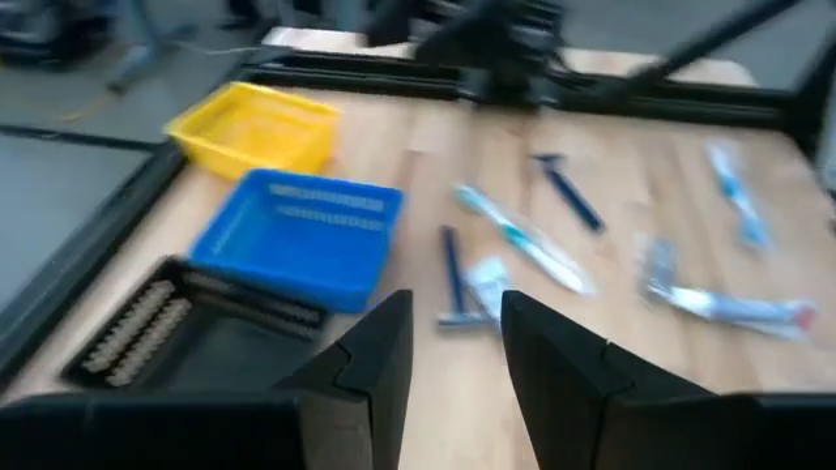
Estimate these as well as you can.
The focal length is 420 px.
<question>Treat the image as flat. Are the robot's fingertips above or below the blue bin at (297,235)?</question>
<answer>below</answer>
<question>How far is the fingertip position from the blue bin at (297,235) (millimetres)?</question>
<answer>approximately 340 mm</answer>
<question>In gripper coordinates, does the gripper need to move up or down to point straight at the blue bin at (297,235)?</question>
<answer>down</answer>
